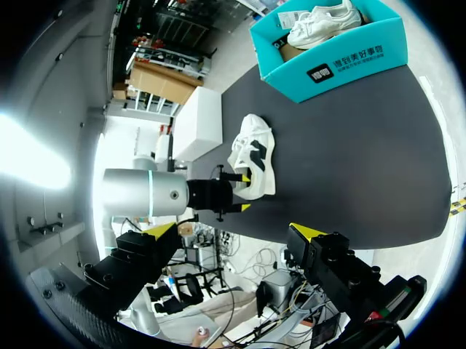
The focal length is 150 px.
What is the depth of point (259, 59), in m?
0.32
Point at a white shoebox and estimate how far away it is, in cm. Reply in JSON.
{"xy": [198, 123], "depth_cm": 65.3}
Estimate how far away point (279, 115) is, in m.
0.46
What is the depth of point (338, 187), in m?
0.30
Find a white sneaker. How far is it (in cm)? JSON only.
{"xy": [253, 145], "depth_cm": 45.4}
